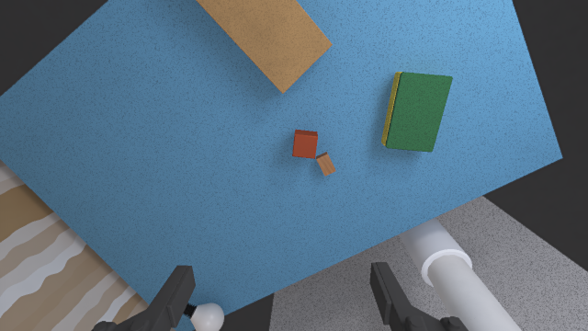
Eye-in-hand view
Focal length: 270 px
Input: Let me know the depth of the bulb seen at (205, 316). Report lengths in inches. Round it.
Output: 20 inches from the camera.
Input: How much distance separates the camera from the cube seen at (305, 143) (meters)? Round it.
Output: The depth is 0.40 meters.
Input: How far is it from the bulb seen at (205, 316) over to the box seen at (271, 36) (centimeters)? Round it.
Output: Around 51 centimeters, point to point.
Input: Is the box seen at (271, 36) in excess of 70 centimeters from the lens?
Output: Nope
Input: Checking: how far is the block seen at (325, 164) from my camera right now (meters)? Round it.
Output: 0.44 meters.
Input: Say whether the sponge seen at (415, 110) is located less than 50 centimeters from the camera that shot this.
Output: Yep
